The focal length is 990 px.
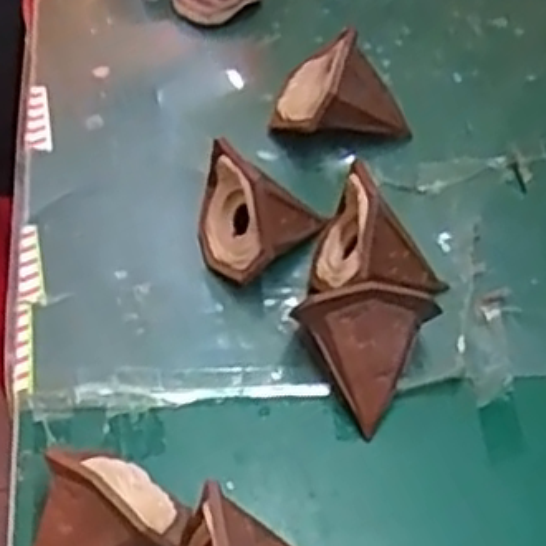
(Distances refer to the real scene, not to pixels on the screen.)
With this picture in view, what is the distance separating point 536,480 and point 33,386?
23.2cm

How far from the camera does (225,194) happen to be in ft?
1.615

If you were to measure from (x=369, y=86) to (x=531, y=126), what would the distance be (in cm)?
10.3

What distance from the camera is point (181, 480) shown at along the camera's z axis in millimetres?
435

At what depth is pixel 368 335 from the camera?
0.442 m

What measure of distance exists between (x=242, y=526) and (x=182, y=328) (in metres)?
0.130

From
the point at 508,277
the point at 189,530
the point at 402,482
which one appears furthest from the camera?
the point at 508,277

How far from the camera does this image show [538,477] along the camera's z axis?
0.447 metres

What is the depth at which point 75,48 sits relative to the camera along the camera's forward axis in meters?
0.585

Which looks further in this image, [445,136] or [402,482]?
[445,136]

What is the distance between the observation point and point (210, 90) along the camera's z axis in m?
0.572

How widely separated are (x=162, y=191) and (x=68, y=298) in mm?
85

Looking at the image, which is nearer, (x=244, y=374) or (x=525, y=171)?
(x=244, y=374)

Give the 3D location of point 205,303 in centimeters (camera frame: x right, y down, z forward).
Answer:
(-3.3, 1.5, 48.7)

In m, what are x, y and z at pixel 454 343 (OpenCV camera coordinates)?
(0.086, 0.034, 0.478)

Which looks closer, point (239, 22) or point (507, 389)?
point (507, 389)

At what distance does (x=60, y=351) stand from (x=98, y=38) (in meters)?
0.219

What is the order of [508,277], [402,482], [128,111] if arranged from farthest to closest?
[128,111] > [508,277] > [402,482]

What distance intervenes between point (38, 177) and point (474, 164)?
235mm

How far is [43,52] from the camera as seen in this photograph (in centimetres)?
57.9

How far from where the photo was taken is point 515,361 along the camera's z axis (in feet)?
1.563

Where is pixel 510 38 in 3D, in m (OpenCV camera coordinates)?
(0.145, -0.142, 0.621)

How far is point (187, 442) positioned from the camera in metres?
0.445
